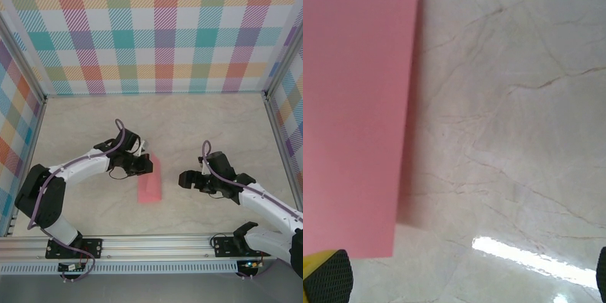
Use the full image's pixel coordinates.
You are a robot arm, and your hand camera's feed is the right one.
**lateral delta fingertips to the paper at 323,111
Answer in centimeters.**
left by 8.7 cm

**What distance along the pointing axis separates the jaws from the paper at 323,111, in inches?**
roughly 3.9 in

